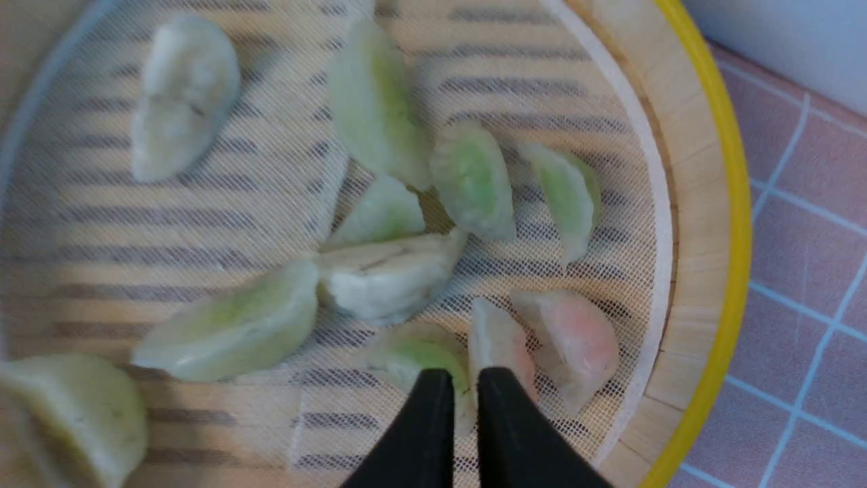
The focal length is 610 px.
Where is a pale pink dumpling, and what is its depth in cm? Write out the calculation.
Position in the image: (576, 356)
Opposite edges: (538, 292), (603, 385)
Size in pixels = sqrt((603 - 538)^2 + (385 - 292)^2) = 113 px
True size: about 4.2 cm
Depth = focal length * true size / size in pixels = 610 * 4.2 / 113 = 22.7 cm
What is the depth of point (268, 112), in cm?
22.8
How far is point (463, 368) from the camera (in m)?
0.22
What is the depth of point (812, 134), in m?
0.27
